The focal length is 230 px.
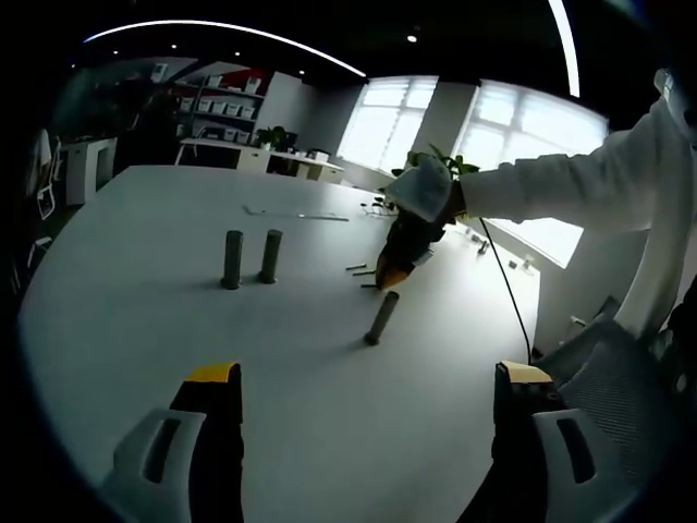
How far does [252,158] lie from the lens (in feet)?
7.695

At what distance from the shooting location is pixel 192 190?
0.464m

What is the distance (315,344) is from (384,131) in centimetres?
383.0

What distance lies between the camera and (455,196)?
0.972 ft

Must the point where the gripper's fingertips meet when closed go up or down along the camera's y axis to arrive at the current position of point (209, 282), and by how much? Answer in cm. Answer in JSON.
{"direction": "up", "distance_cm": 3.9}

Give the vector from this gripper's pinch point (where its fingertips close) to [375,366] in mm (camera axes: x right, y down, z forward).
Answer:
(8, 41, 99)

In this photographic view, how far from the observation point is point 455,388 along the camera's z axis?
215 mm

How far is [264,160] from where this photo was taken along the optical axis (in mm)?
2451

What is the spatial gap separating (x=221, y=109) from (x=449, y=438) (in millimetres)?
5460

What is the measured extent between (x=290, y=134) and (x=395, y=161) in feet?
6.068

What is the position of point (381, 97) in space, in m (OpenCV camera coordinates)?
(0.323, -2.969, 3.277)

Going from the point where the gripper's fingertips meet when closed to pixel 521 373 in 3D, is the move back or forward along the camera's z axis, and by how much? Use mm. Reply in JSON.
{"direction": "back", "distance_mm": 34}

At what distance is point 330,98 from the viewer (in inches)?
165.58

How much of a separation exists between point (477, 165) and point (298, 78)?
4.567 metres

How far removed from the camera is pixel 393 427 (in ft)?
0.511

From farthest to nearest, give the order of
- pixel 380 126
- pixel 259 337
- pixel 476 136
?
pixel 380 126, pixel 476 136, pixel 259 337

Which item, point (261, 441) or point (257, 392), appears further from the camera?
point (257, 392)

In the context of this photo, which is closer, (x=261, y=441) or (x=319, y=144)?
(x=261, y=441)

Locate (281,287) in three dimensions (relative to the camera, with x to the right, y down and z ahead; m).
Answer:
(-0.102, 0.026, 0.276)

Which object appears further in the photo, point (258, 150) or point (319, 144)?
point (319, 144)

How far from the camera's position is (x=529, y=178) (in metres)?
0.239

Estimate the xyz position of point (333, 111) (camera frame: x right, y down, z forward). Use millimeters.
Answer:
(-635, -3315, 4139)

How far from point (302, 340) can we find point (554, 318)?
2.523m

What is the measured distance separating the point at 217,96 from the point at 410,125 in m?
3.958

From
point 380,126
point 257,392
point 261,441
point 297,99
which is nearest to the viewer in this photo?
point 261,441

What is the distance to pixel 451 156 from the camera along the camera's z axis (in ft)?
8.024

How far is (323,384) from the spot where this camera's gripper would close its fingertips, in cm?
8.3
